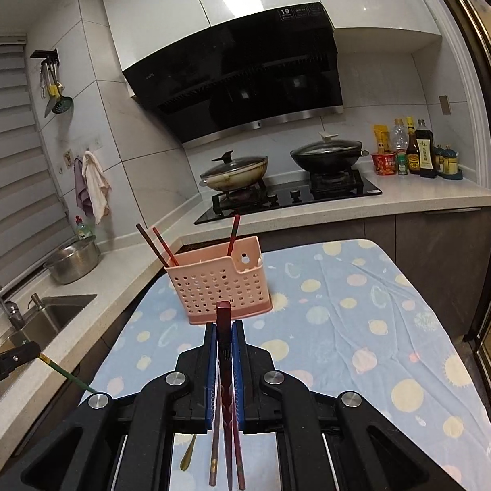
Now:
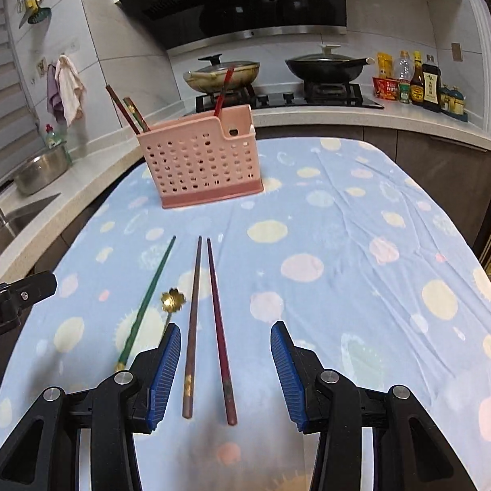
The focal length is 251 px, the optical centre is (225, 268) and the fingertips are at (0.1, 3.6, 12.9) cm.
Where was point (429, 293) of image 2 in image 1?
[398, 392]
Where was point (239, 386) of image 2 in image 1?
[247, 466]
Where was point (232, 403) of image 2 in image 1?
[242, 475]
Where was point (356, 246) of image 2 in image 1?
[341, 360]
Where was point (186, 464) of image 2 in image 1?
out of view
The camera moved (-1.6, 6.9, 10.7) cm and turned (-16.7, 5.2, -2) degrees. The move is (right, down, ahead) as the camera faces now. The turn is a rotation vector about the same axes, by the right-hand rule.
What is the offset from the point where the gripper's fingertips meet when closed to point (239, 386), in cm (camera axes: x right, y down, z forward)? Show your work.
In image 1: (247, 466)
Lens distortion: too large to triangulate
Depth by eye ~ 19.3 cm
Right of the camera ~ 1.2 cm
Down from the camera ~ 9.9 cm
From the fingertips = (right, down, depth) - fingertips = (1.2, 9.9, 19.3) - (0.1, 3.6, 12.9) = (1.1, 6.3, 6.4) cm
Between the fingers? no
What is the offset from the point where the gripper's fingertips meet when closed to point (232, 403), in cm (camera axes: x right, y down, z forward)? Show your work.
In image 1: (242, 475)
Lens distortion: too large to triangulate
Depth by eye ~ 18.3 cm
Right of the camera ~ 0.6 cm
Down from the camera ~ 11.0 cm
From the fingertips = (right, down, depth) - fingertips = (0.6, 11.0, 18.3) - (0.1, 3.6, 12.9) = (0.5, 7.4, 5.4) cm
Between the fingers? no
